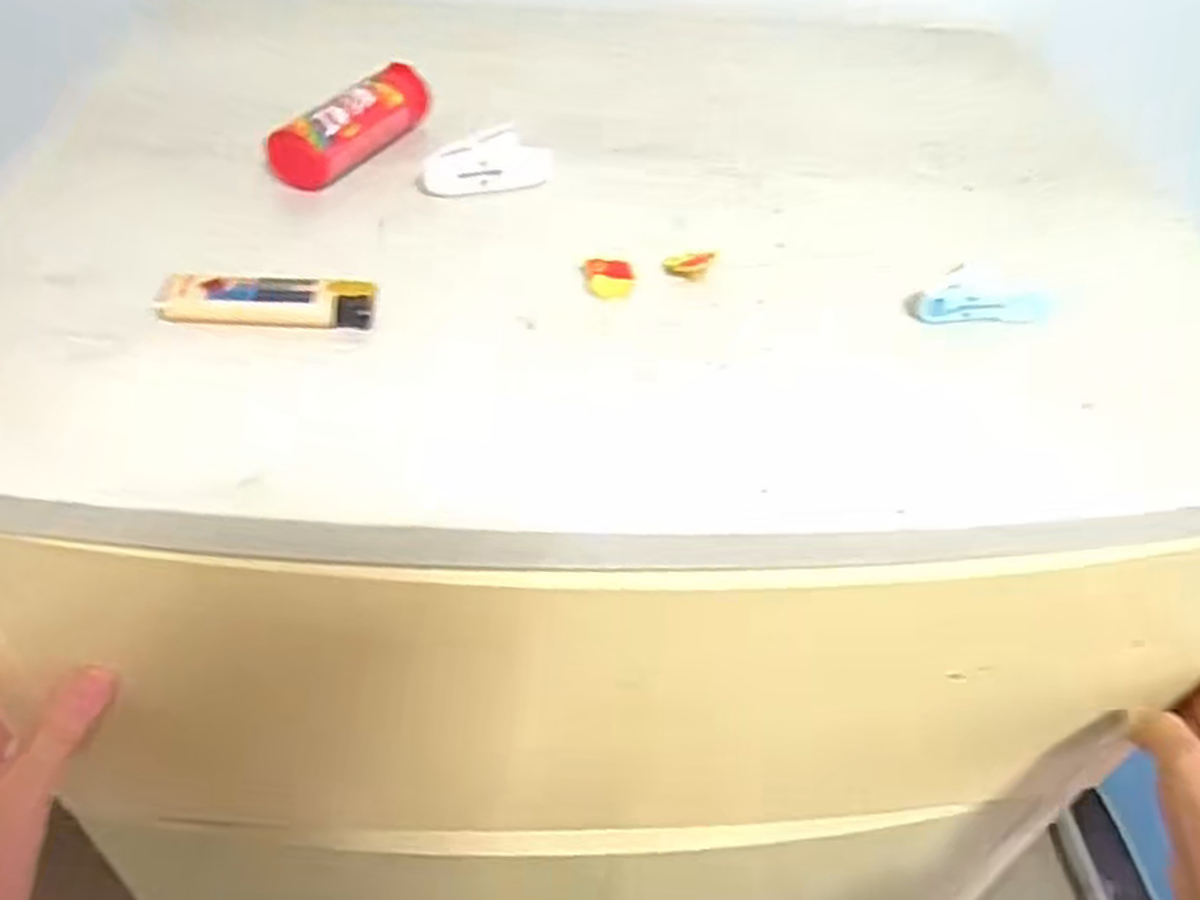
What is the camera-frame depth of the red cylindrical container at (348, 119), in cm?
45.8
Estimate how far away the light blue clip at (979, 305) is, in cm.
39.6
